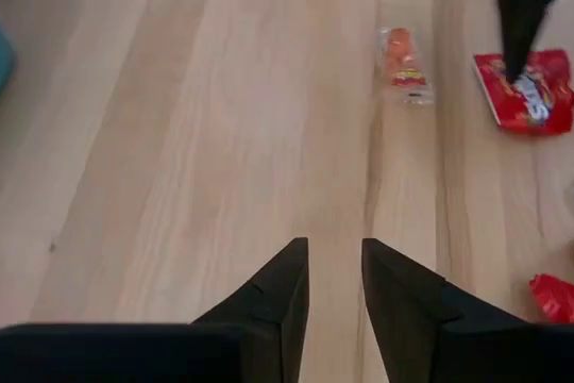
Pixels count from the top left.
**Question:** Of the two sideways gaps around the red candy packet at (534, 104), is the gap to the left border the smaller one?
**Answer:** No.

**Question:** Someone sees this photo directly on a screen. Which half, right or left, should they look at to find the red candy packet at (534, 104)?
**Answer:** Right.

